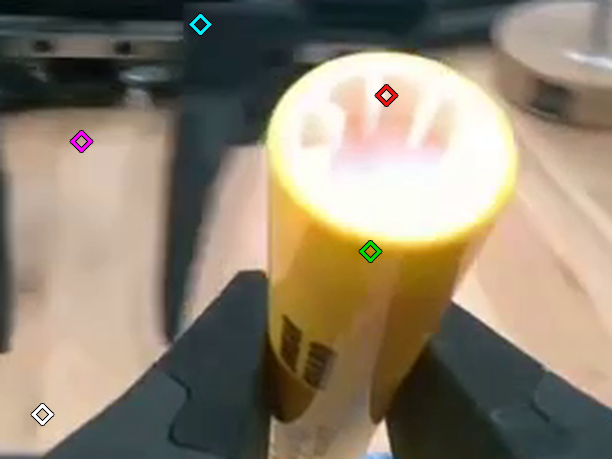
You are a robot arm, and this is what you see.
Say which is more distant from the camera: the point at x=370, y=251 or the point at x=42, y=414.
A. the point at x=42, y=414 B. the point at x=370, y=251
A
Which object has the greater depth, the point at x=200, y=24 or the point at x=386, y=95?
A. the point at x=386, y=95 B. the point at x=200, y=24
B
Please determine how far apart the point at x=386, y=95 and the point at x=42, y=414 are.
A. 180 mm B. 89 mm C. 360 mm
C
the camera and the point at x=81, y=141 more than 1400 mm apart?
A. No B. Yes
A
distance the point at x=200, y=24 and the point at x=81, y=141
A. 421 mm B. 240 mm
A
